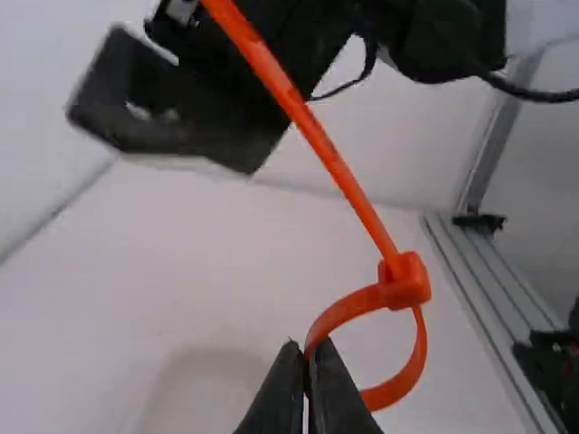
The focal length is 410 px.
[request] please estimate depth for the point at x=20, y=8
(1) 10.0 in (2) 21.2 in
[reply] 2
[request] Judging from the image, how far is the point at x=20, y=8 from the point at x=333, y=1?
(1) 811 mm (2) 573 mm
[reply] 2
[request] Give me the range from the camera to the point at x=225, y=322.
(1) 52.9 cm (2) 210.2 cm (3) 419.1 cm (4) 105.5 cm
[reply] 1
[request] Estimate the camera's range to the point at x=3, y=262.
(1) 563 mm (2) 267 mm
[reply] 1
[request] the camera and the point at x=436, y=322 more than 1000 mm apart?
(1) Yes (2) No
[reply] 2
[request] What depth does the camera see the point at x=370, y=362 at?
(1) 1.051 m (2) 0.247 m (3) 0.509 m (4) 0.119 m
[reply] 3
